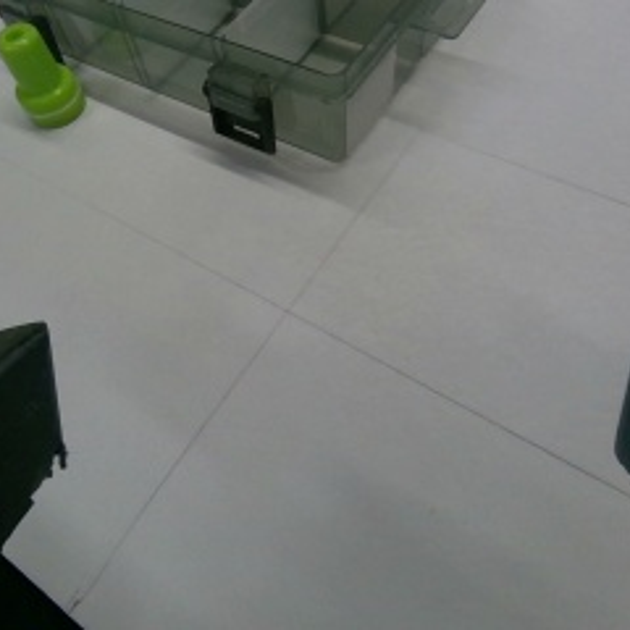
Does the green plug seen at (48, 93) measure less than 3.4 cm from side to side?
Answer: Yes.
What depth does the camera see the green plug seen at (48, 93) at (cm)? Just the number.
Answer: 23.7
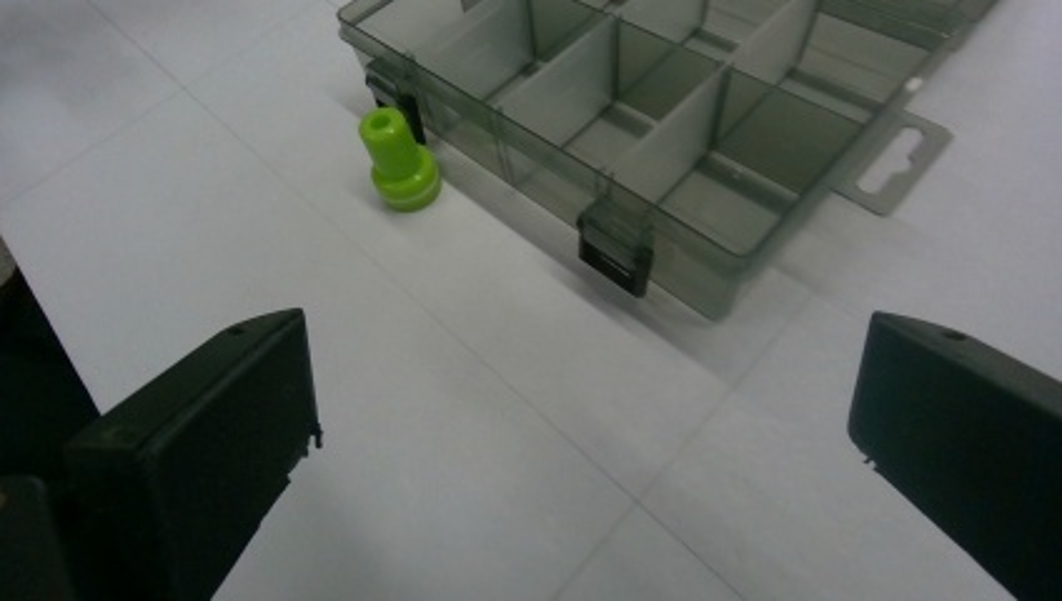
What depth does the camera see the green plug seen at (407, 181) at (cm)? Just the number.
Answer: 21.3
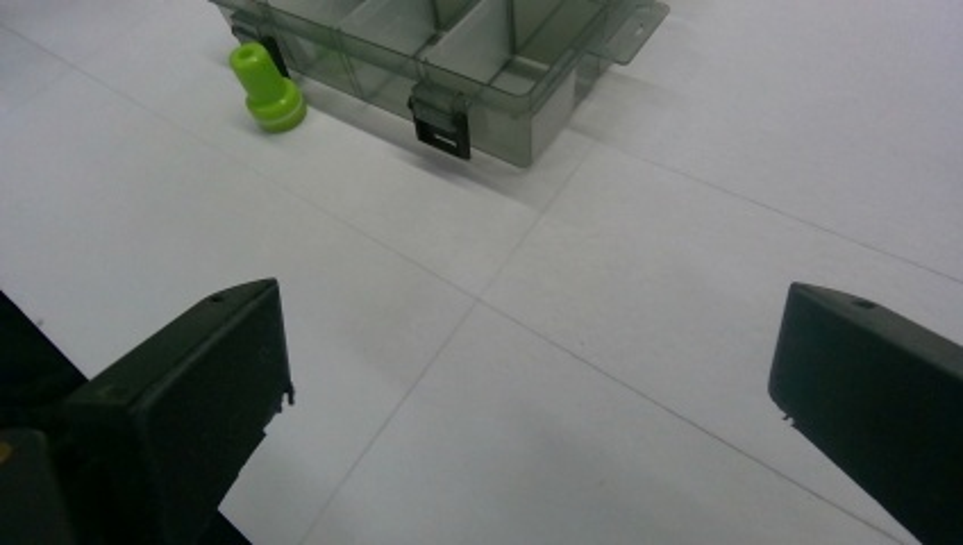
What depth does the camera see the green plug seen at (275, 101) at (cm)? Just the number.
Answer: 23.6
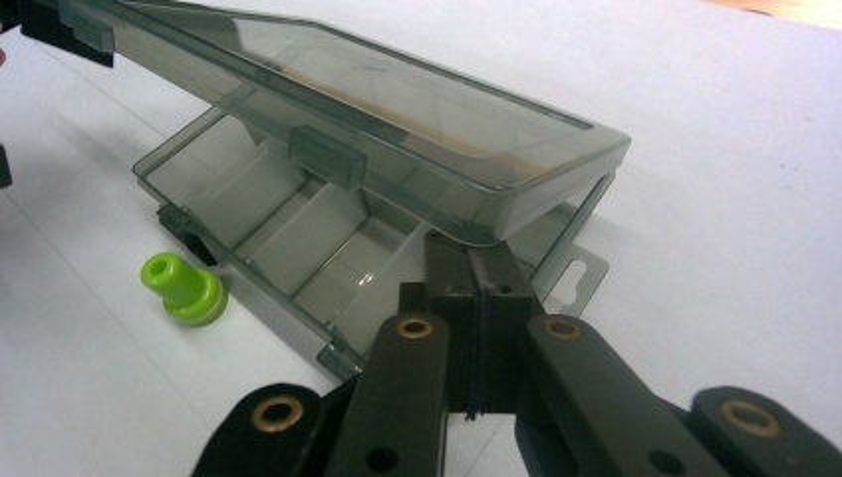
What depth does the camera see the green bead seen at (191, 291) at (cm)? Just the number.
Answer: 19.6
